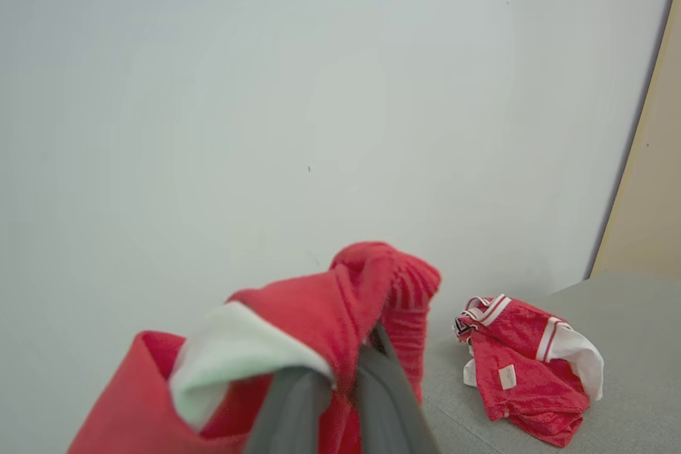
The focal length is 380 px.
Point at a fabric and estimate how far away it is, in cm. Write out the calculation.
Pixel: (539, 362)
Edge pixels: (502, 417), (548, 313)
Size in the image = sqrt((548 - 502)**2 + (417 - 313)**2) = 114 px
Actual size ~ 14.5 cm
Distance = focal length * actual size / size in the image = 380 * 14.5 / 114 = 48.3 cm
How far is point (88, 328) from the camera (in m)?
0.507
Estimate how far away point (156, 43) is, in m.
0.447
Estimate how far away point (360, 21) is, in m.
0.598
